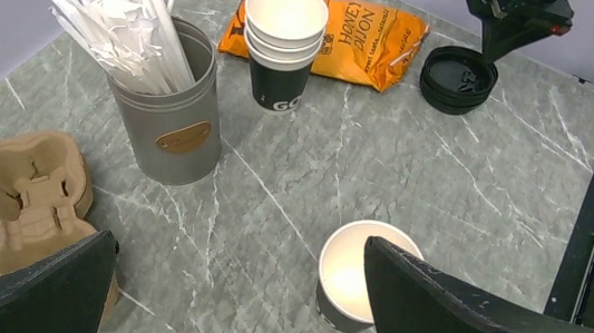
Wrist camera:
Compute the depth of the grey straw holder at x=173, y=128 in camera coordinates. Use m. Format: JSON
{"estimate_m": 0.421}
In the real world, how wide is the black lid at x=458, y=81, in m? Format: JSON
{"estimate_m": 0.086}
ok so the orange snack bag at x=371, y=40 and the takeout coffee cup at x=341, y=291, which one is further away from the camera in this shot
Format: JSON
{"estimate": "orange snack bag"}
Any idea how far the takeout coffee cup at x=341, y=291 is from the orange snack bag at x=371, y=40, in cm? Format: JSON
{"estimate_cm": 39.2}
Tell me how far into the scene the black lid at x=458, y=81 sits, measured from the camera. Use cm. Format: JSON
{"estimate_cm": 56.8}
